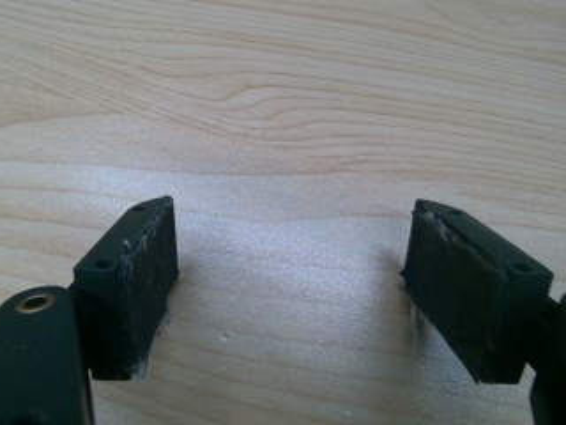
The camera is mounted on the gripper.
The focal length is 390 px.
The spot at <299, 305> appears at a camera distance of 4.0 inches.
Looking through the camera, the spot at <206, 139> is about 5.0 inches away.
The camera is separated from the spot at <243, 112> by 5.2 inches.
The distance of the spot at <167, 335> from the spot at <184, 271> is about 0.7 inches.
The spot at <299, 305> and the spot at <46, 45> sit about 5.5 inches from each other.
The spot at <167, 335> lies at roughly 3.8 inches from the camera.
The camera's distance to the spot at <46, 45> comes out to 5.7 inches.
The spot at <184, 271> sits 4.1 inches from the camera.
